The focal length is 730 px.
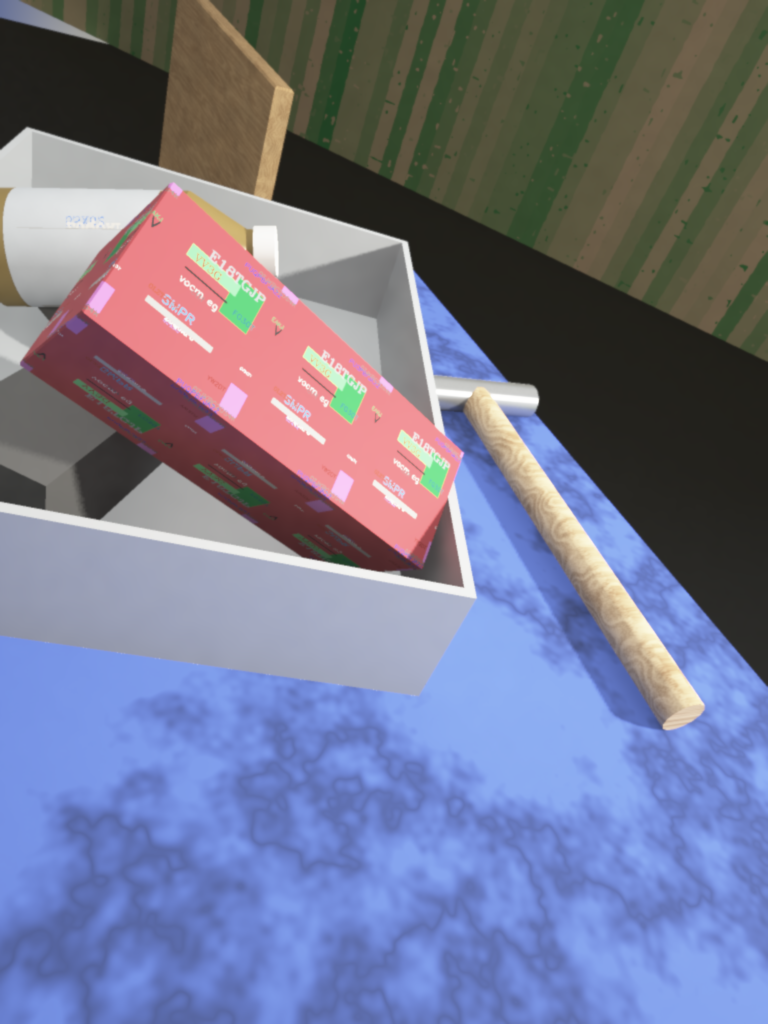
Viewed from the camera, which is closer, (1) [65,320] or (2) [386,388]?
(1) [65,320]

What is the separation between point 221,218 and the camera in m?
0.44

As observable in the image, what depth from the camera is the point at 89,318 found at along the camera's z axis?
256mm

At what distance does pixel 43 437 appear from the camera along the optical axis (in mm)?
335

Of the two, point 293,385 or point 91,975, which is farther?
point 293,385

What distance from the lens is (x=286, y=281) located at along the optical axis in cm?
63.1

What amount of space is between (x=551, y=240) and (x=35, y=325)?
3.63 m

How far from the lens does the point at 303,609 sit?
12.53 inches

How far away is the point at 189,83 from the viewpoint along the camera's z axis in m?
1.88

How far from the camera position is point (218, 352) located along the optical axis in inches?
11.33

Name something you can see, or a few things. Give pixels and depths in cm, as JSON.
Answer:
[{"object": "box", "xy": [247, 393], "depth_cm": 29.5}]

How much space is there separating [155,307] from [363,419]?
4.08 inches

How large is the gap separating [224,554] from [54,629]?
9.0 cm

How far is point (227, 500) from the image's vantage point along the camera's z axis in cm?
35.9

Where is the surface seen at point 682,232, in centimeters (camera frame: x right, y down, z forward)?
(141.2, -132.2, 347.4)

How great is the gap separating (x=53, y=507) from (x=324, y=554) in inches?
5.09

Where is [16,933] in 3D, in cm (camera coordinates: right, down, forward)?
(-12.1, 13.9, 24.2)

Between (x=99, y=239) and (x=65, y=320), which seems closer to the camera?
(x=65, y=320)
